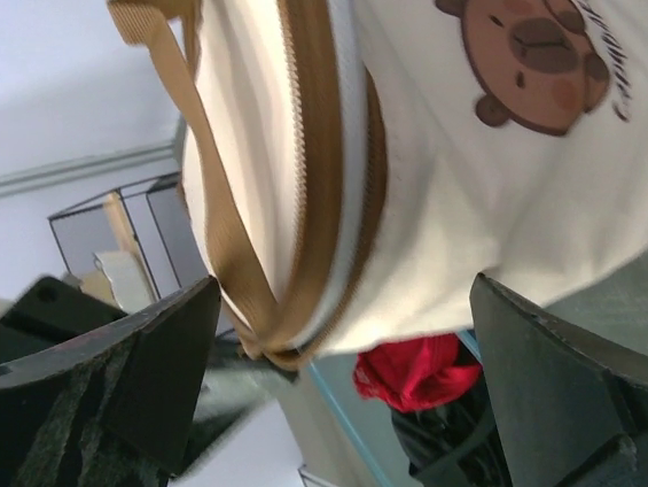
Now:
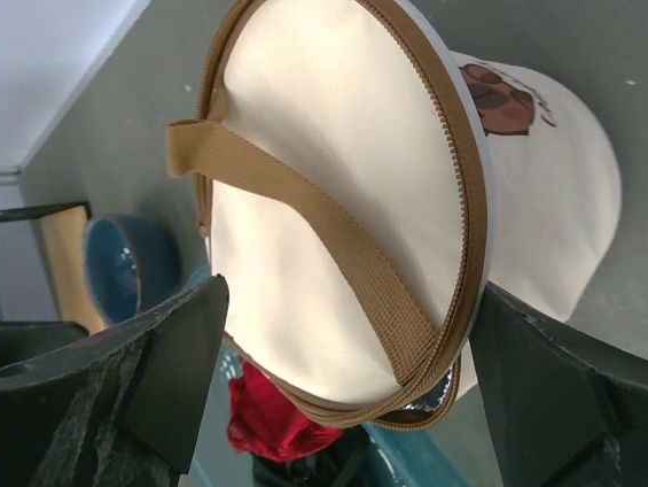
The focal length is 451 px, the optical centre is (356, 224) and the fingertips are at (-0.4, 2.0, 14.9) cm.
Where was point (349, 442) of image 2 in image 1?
[485, 392]
